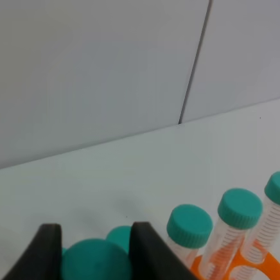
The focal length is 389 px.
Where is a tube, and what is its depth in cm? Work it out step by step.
Position in the image: (95, 273)
Opposite edges: (61, 273), (131, 273)
Span in pixels = 131 - 61 = 70 px
True span: about 1.9 cm
Distance from the camera = focal length * true span / span in pixels = 389 * 1.9 / 70 = 10.6 cm
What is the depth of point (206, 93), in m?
0.499
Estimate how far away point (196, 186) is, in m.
0.411
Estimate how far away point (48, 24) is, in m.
0.338
